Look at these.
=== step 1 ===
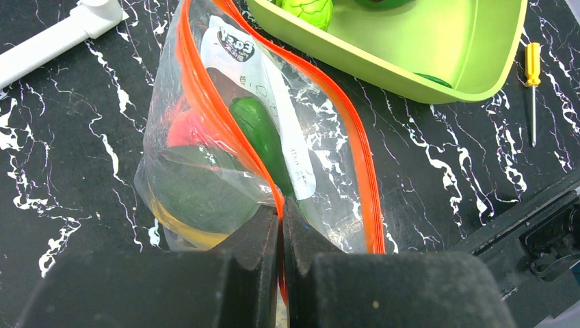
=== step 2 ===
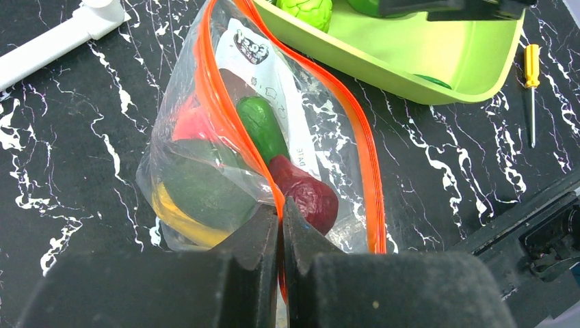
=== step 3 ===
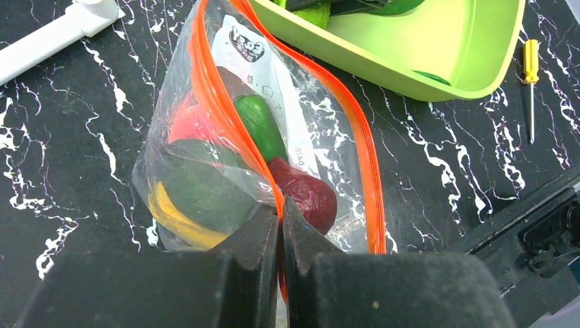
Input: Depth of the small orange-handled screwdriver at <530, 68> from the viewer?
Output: approximately 45.1 cm
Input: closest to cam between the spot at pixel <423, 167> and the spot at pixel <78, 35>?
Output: the spot at pixel <78, 35>
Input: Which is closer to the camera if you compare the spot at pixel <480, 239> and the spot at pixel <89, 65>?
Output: the spot at pixel <89, 65>
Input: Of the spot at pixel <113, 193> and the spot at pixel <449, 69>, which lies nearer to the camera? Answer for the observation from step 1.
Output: the spot at pixel <113, 193>
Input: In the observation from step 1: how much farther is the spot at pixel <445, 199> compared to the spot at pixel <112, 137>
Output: approximately 6.8 cm
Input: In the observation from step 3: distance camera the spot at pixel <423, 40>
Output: approximately 42.8 cm
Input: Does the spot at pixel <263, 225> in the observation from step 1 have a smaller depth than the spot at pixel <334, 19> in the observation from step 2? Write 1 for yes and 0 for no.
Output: 1
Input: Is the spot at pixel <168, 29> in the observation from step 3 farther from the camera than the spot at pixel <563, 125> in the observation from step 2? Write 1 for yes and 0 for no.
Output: 0
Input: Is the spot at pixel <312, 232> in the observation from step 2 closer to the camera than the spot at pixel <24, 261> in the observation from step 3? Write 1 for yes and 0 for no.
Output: 1
